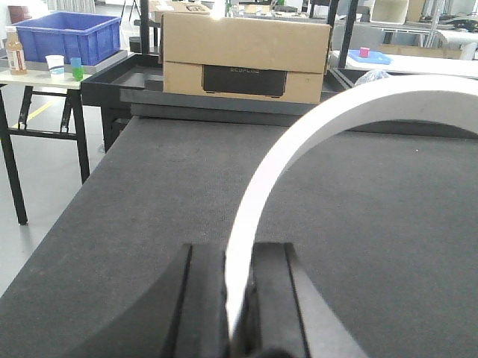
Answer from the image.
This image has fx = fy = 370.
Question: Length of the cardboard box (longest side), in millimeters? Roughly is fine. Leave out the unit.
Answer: 454

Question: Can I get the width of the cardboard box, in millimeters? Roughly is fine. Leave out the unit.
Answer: 217

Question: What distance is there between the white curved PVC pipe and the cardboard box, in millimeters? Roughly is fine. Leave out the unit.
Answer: 956

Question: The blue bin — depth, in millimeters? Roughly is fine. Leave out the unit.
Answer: 1570

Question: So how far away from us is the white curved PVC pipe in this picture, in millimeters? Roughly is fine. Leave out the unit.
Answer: 133

